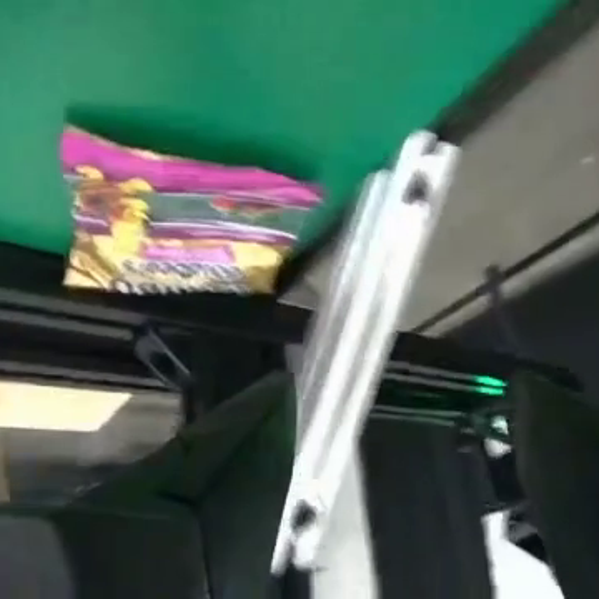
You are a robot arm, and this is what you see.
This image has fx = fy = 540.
The packet lies to the gripper's left.
In this image, the depth of the packet is roughly 20.2 cm.
Pointing the TCP at the silver bracket at (401,198) means moving it in the image up.
